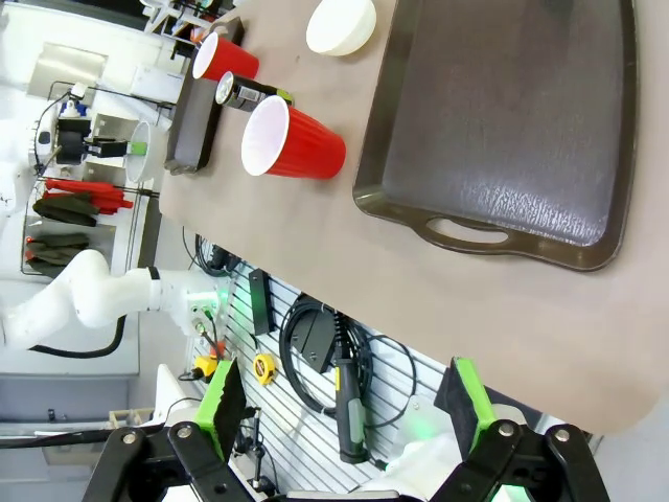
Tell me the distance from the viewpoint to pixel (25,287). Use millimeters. 3130 millimeters
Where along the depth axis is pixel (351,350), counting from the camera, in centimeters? 61.8 centimeters
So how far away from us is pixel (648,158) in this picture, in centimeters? 22.4 centimeters
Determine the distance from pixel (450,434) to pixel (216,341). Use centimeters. 65.6 centimeters
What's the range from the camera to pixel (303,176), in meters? 0.465 meters
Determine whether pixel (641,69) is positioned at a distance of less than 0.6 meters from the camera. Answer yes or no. yes
